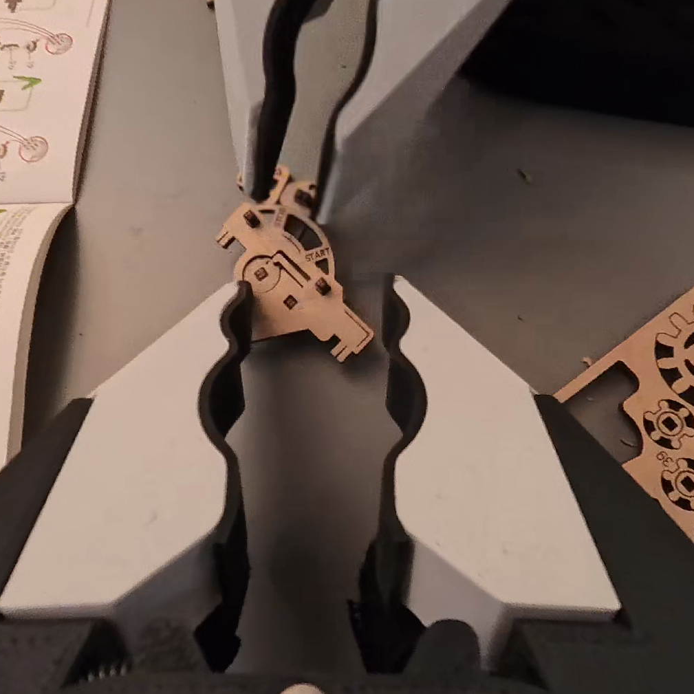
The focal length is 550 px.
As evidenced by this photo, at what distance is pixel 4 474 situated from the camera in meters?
0.08

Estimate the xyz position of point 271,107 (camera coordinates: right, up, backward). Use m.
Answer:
(-0.017, 0.054, -0.121)

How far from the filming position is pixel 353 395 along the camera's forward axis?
15.7cm

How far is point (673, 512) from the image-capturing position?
14.4 cm

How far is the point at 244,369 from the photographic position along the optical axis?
6.26 inches

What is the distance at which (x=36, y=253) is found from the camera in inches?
6.09

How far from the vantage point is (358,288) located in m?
0.17

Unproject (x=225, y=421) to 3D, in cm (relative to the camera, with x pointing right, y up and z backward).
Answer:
(-2.4, -1.4, -10.5)

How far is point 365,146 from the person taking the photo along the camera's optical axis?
123 millimetres

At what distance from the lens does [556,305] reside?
165mm

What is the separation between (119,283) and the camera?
0.17m
